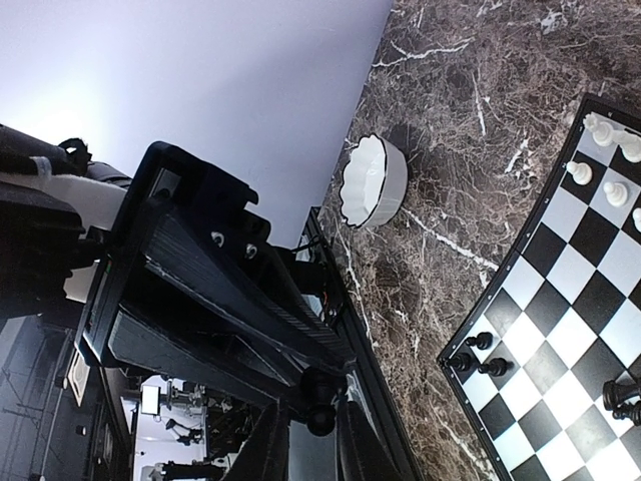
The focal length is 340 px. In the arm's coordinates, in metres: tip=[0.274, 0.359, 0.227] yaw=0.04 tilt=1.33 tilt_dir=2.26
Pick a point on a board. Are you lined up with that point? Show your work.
Board: pixel (559, 306)
Going straight down, the gripper lands at: (595, 368)
Offset right in the image: about -0.021 m
Offset up in the image: about 0.050 m
Image right, in the arm's axes = (cos(yaw), sin(yaw)) = (cos(0.04), sin(0.04)) = (0.999, 0.040)
Image up, in the arm's axes = (-sin(yaw), cos(yaw)) = (-0.040, 0.999)
Move = offset right * image right + offset up * image up = -0.021 * (0.999, 0.040) + 0.050 * (-0.040, 0.999) = (-0.023, 0.049) m
Goal = tip + move = (0.274, 0.359) + (-0.023, 0.049) = (0.251, 0.408) m
Distance to move = sqrt((-0.023)^2 + 0.049^2) = 0.054 m
Lined up (within 0.02 m)? 0.054 >= 0.02, so no
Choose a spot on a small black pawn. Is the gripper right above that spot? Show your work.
Small black pawn: pixel (482, 341)
Going straight down, the gripper lands at: (595, 368)
Offset right in the image: about -0.098 m
Offset up in the image: about 0.040 m
Image right, in the arm's axes = (cos(yaw), sin(yaw)) = (cos(0.04), sin(0.04)) = (0.999, 0.040)
Image up, in the arm's axes = (-sin(yaw), cos(yaw)) = (-0.040, 0.999)
Move = offset right * image right + offset up * image up = -0.098 * (0.999, 0.040) + 0.040 * (-0.040, 0.999) = (-0.100, 0.036) m
Goal = tip + move = (0.274, 0.359) + (-0.100, 0.036) = (0.174, 0.395) m
Distance to move = sqrt((-0.100)^2 + 0.036^2) = 0.106 m
Lined up (within 0.02 m)? 0.106 >= 0.02, so no
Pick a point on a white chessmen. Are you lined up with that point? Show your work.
White chessmen: pixel (579, 170)
Going straight down, the gripper lands at: (595, 368)
Offset right in the image: about 0.033 m (measured parallel to the ground, though from here the point appears left of the landing spot)
Offset up in the image: about 0.129 m
Image right, in the arm's axes = (cos(yaw), sin(yaw)) = (cos(0.04), sin(0.04)) = (0.999, 0.040)
Image up, in the arm's axes = (-sin(yaw), cos(yaw)) = (-0.040, 0.999)
Move = offset right * image right + offset up * image up = 0.033 * (0.999, 0.040) + 0.129 * (-0.040, 0.999) = (0.028, 0.130) m
Goal = tip + move = (0.274, 0.359) + (0.028, 0.130) = (0.302, 0.489) m
Distance to move = sqrt(0.028^2 + 0.130^2) = 0.133 m
Lined up (within 0.02 m)? 0.133 >= 0.02, so no
